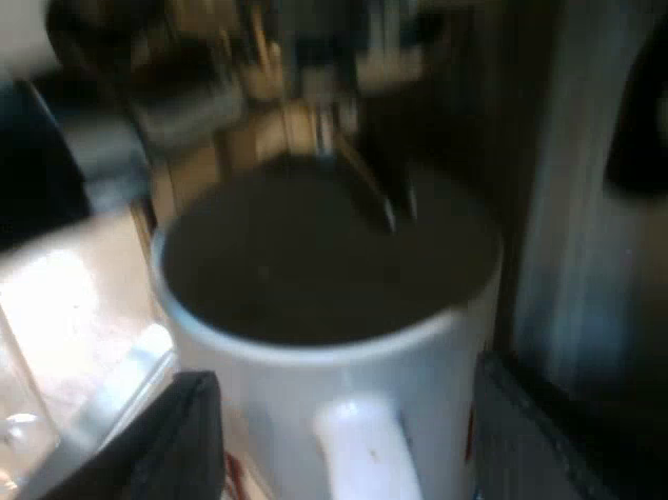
Distance of pixel (439,415) from the lens?
approx. 0.139 meters
Of pixel (489,111) and the mug located at (322,312), which one is farther from the camera?
pixel (489,111)
Which one is less deep in the scene, pixel (570,304) or pixel (510,440)?
pixel (510,440)
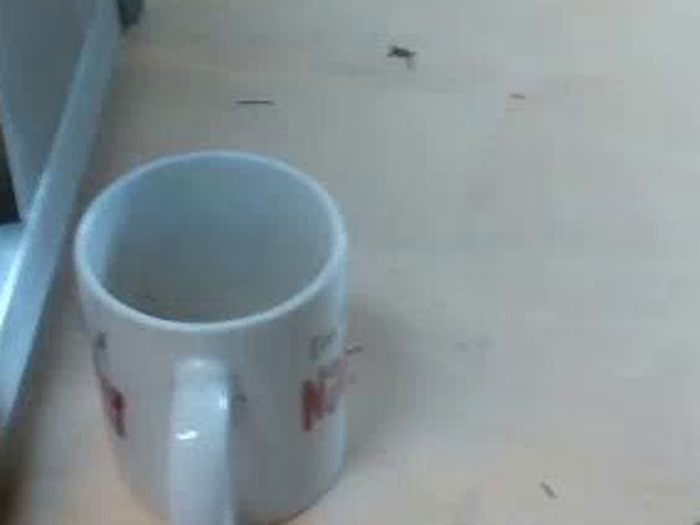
Distance of the white mug located at (215,343) from the lens?
approx. 0.428 meters
Of pixel (25,513) and pixel (213,122), which one is farther from the camera?
pixel (213,122)
Which one is less deep in the scene, pixel (580,13) or pixel (25,301)?
pixel (25,301)
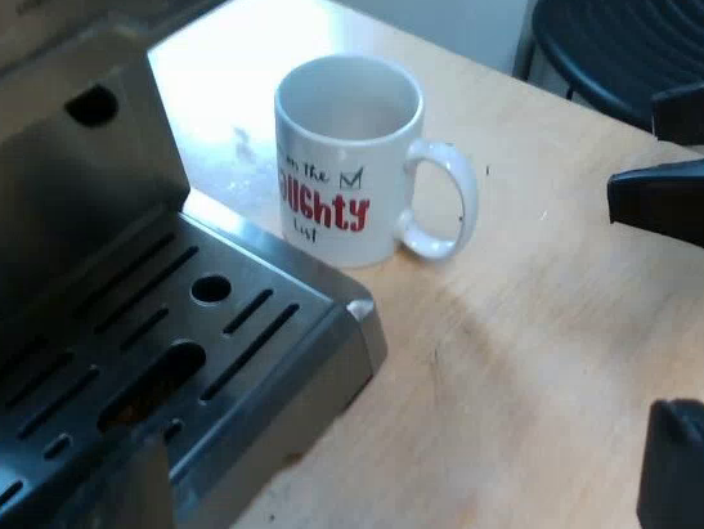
Distance of pixel (609,7) from the lens?
approx. 1.053 meters
Of the white mug located at (348,162) and pixel (108,35), which one is farther from the camera?
the white mug located at (348,162)
Which one is less deep in the scene, the dark chair located at (631,21) or pixel (523,418)?
pixel (523,418)
